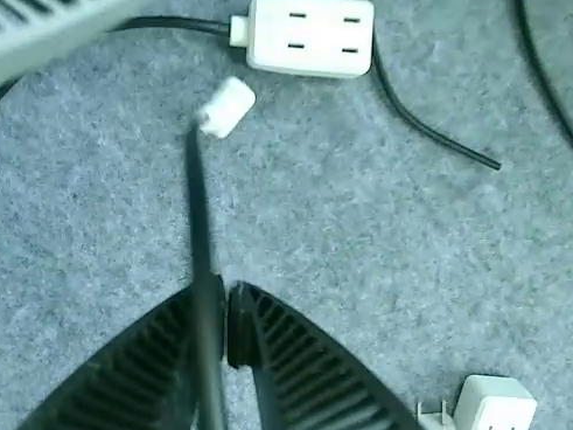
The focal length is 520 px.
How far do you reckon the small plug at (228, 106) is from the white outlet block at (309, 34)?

44 millimeters

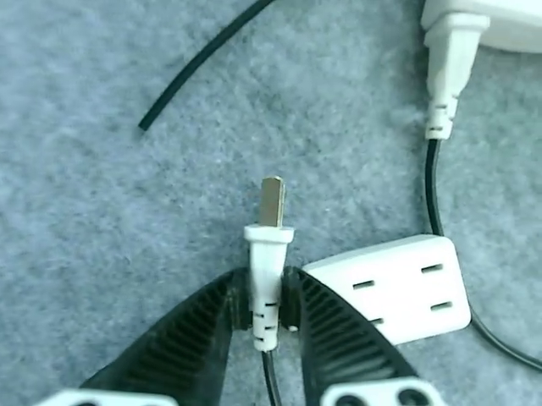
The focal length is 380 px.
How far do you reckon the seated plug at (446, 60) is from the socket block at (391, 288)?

74 millimeters

